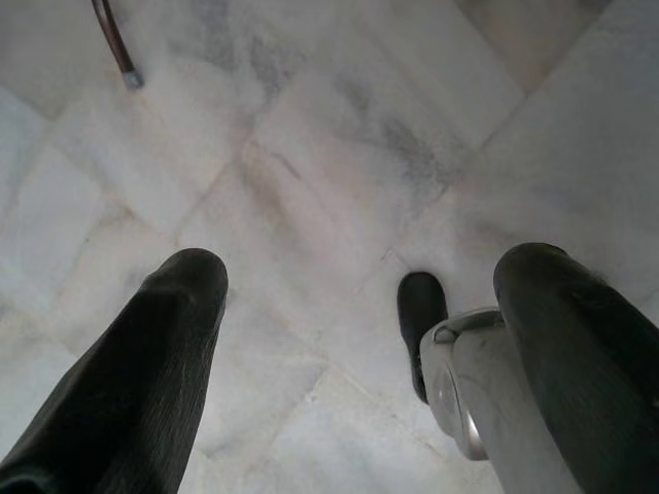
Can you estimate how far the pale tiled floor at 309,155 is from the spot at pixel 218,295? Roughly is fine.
around 531 mm
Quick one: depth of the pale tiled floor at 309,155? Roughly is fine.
around 604 mm
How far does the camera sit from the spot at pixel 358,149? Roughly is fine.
around 597 mm
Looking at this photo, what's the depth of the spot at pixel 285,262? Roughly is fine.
around 612 mm
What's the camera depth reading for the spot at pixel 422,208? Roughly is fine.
around 591 mm
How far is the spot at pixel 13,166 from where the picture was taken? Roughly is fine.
around 645 mm
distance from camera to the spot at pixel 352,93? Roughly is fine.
around 595 mm
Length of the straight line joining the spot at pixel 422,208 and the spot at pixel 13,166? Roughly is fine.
around 627 mm
